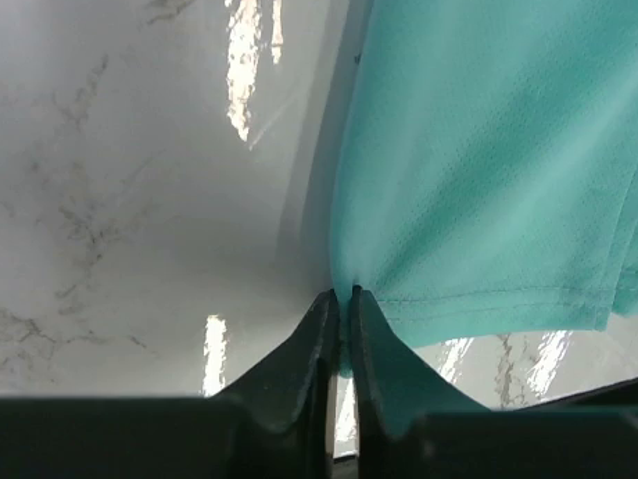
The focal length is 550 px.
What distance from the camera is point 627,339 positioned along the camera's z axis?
9.51 inches

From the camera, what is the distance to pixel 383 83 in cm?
12.5

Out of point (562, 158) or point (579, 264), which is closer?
point (562, 158)

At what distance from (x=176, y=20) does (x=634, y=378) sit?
0.272m

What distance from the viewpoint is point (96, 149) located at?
109 mm

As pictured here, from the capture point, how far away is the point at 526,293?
186 mm

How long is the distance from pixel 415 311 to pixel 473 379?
59mm

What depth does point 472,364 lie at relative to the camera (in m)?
0.199

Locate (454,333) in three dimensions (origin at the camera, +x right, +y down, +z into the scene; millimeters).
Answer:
(45, 31, 178)

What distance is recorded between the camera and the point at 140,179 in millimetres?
116

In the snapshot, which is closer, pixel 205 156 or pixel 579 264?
pixel 205 156

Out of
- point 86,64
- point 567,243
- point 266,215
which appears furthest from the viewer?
point 567,243

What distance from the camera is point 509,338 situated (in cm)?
20.1

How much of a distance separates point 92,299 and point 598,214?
0.161m

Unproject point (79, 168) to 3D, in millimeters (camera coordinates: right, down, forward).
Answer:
(-47, -14, 110)

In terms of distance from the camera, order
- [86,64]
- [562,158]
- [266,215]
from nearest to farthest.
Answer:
[86,64], [266,215], [562,158]

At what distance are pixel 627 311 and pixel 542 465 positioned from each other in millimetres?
222

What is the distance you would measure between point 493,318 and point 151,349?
11.2 cm

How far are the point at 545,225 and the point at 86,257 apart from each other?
137mm

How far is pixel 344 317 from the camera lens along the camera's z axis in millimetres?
134

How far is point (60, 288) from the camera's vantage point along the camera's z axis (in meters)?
0.121

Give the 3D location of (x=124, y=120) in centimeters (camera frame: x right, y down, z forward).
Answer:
(-3.8, -2.4, 10.9)

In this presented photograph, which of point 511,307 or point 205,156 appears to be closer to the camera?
point 205,156
